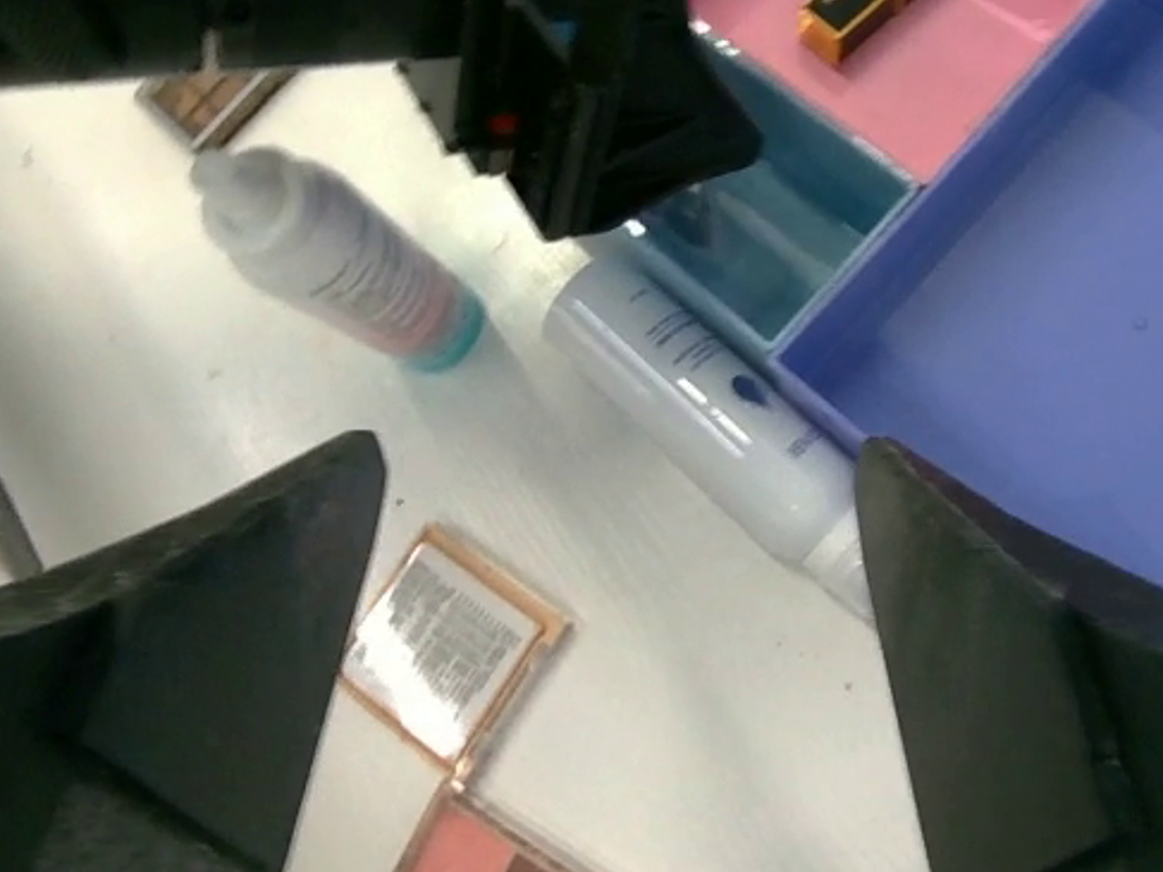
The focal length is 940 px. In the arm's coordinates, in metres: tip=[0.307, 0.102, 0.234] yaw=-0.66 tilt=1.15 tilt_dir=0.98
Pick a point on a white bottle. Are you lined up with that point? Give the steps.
White bottle: at (304, 237)
Going straight down, the gripper lands at: (722, 543)
Error right in the image: about -0.111 m
Error up in the image: about 0.080 m
Image right, in the arm's axes = (cos(yaw), sin(yaw)) = (cos(-0.66), sin(-0.66)) = (0.790, -0.613)
Image up, in the arm's axes = (-sin(yaw), cos(yaw)) = (0.613, 0.790)
Move = error right * image right + error up * image up = -0.111 * (0.790, -0.613) + 0.080 * (0.613, 0.790) = (-0.039, 0.131) m
Target = tip + move = (0.307, 0.102) + (-0.039, 0.131) = (0.268, 0.233) m
Length of the move = sqrt((-0.039)^2 + 0.131^2) = 0.137 m
Lined up (within 0.02 m)? 0.137 >= 0.02, so no
